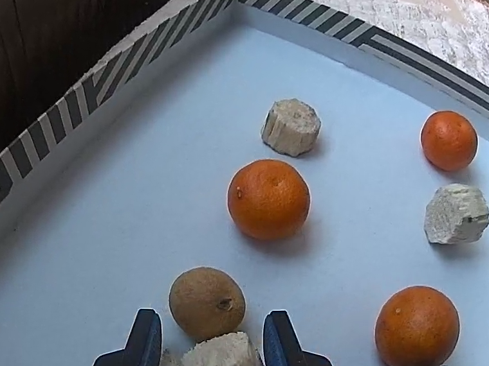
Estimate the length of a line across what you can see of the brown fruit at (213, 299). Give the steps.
True size: about 2.4 cm
Edges: (171, 313), (241, 291)
Size in pixels = sqrt((241 - 171)^2 + (313 - 291)^2) = 73 px
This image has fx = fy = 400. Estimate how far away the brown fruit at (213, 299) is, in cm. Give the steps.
Distance = focal length * true size / size in pixels = 400 * 2.4 / 73 = 13.2 cm
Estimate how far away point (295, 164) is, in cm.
18.6
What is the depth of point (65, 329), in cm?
13.4
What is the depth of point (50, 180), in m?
0.162
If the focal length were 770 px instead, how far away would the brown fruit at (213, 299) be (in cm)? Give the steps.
Distance = focal length * true size / size in pixels = 770 * 2.4 / 73 = 25.3 cm
